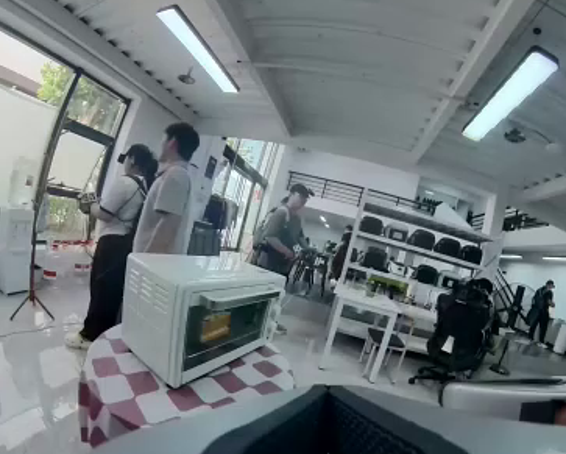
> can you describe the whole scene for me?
it's a bright, white indoor workspace with a glossy floor, big windows and long ceiling lights. a white toaster oven sits on a round table up front, with a few people standing around behind it. on the right there's a shelf full of black bags or cases, a white table and a black office chair.
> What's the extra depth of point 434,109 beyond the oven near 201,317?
About 161 cm
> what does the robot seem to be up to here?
it looks like it's facing a small countertop appliance on a round table, but no clear handling has started yet.
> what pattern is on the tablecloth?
red and white checks
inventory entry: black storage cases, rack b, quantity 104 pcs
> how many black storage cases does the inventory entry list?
the entry lists 104 pcs of black storage cases.
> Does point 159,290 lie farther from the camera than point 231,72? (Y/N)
N
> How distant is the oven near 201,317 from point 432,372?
About 266 cm
